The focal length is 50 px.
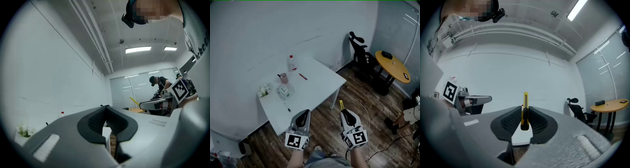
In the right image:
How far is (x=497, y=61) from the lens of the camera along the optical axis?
3.225 ft

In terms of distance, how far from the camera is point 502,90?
2.775ft

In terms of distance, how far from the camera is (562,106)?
1006 mm

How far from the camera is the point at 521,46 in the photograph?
4.219ft

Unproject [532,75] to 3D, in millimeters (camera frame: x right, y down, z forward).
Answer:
(170, -183, 1073)

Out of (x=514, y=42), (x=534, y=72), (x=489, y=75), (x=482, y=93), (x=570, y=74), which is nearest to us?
(x=482, y=93)

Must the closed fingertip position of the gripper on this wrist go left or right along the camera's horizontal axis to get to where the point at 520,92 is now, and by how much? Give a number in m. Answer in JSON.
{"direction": "left", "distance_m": 0.088}

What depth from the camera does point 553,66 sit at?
1.310 m

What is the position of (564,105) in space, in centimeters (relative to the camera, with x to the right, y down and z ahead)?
(100.3, 56.6, 102.5)

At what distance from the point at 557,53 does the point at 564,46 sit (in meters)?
0.432

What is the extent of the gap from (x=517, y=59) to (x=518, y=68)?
0.274m

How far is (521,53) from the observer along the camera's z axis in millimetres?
1194

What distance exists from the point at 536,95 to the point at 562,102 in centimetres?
74.0

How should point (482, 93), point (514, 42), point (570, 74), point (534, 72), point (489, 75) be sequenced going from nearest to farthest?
point (482, 93) < point (489, 75) < point (534, 72) < point (514, 42) < point (570, 74)

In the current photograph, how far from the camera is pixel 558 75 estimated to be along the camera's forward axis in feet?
4.117

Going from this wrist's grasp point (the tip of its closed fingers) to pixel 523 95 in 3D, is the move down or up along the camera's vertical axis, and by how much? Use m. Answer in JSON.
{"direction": "down", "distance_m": 0.177}

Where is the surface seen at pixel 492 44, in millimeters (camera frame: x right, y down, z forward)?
(-997, -1154, 1092)

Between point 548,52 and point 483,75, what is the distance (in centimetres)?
205.0

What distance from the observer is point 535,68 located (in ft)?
3.739

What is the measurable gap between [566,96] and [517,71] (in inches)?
56.77

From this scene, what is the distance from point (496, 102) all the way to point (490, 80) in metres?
0.451

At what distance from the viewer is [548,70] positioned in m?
1.222

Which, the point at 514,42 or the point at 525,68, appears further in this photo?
the point at 514,42

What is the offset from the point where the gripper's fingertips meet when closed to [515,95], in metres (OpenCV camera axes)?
(-0.168, 0.177, 0.765)

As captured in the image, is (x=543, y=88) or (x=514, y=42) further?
(x=514, y=42)

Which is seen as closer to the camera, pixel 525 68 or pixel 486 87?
pixel 486 87

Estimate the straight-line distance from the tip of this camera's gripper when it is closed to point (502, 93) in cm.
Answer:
83.9
